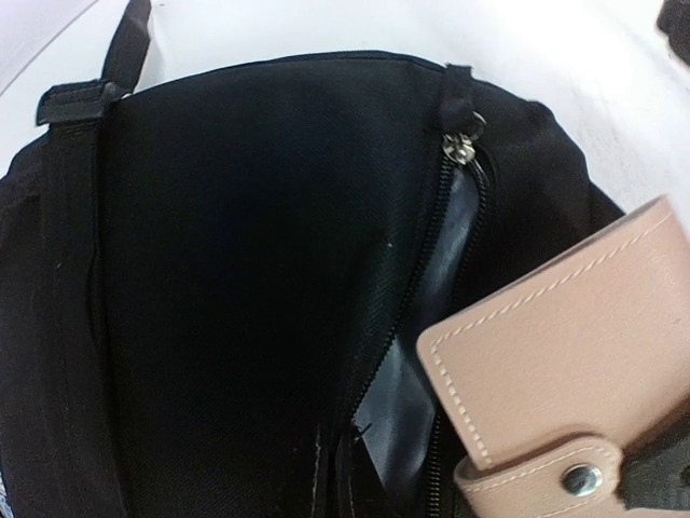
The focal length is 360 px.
Operator: dist pixel (265, 282) to pixel (163, 351) in inches?
Robot: 2.1
Operator: dist pixel (352, 214) to pixel (369, 239) in inches?
Robot: 0.4
Operator: dist pixel (203, 449) to pixel (295, 172) in inches?
Robot: 4.3
Operator: How far does pixel (114, 313) lie from the point of view of this shot in inches?
Robot: 5.3
